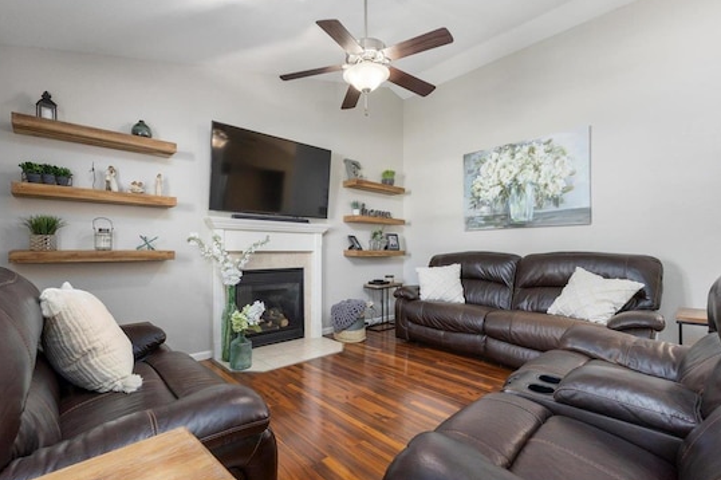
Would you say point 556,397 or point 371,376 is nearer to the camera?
point 556,397

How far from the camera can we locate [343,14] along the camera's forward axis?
2749mm

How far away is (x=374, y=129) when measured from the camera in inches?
185

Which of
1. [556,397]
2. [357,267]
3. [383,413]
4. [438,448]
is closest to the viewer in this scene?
[438,448]

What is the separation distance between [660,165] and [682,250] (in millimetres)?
731

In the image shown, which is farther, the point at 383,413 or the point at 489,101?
the point at 489,101

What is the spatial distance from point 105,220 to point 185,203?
2.09ft

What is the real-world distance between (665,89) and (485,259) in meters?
2.05

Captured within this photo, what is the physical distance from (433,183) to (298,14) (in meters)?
2.74

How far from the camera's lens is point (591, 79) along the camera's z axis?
136 inches

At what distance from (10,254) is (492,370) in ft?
12.1

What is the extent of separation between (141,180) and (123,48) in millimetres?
1005

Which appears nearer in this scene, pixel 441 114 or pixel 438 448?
pixel 438 448

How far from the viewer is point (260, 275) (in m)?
3.52

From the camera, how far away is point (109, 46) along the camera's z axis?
247cm

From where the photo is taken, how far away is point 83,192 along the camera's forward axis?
2334 millimetres

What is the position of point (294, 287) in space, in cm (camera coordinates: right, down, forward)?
(-77, 55, 380)

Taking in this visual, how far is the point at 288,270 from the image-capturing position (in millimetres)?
3738

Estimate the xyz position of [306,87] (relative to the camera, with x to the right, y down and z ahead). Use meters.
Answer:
(-0.65, -1.75, 3.92)

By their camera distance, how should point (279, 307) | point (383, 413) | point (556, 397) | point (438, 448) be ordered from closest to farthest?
point (438, 448) < point (556, 397) < point (383, 413) < point (279, 307)

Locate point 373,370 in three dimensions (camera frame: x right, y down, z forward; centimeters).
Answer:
(9, 111, 285)

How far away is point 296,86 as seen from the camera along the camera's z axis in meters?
3.83

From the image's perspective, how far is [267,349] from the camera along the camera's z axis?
335 cm
